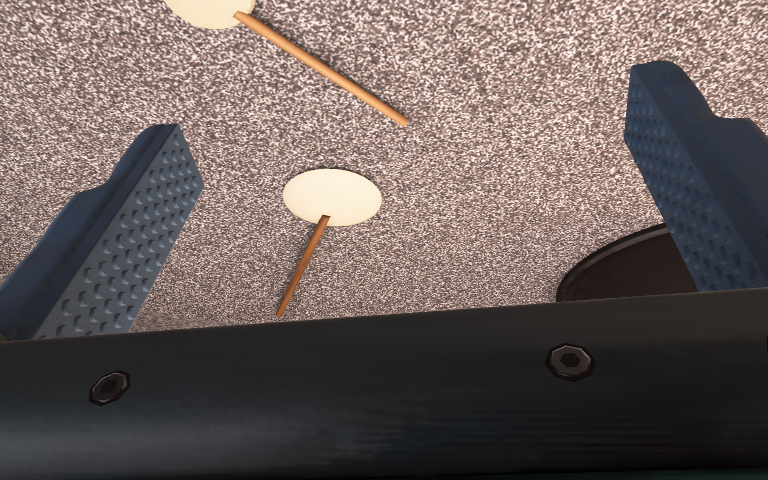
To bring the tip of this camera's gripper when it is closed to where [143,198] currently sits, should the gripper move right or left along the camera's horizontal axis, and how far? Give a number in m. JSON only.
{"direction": "left", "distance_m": 0.057}

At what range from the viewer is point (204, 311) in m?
2.36

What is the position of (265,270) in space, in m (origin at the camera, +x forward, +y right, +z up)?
(2.060, -0.413, -0.106)

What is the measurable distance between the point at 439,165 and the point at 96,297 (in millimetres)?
1471

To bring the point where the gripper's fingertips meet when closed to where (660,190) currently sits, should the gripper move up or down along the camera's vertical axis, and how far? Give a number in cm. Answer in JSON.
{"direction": "down", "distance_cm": 1.8}

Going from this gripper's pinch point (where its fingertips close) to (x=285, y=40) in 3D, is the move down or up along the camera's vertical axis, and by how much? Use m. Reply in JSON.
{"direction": "up", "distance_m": 0.373}

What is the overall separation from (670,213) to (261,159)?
1.49 m

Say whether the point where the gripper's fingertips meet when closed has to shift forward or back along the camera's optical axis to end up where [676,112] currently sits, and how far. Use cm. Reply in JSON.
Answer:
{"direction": "back", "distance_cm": 3.4}

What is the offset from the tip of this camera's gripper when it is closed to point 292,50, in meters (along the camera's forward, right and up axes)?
(1.050, -0.189, 0.357)

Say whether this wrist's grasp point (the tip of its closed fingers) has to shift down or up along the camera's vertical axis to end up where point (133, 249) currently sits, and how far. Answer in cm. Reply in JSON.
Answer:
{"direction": "down", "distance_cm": 3.0}

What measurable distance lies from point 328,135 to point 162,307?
1.25m

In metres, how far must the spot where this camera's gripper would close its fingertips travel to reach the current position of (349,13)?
1.09

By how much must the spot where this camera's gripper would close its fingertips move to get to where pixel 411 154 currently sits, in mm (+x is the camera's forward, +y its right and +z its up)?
(1369, 67, 192)

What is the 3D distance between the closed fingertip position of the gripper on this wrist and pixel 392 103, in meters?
1.25

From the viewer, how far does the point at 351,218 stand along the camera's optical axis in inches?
68.18

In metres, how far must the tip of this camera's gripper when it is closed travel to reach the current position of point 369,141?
1.35

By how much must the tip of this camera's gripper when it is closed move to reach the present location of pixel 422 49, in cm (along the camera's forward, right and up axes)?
(108.0, 7.7, 36.8)

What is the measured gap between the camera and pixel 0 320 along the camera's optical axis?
0.326 feet

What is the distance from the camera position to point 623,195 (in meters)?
1.66

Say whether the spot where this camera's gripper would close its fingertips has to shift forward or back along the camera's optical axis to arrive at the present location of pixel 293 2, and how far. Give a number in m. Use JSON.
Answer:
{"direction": "forward", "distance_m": 0.986}
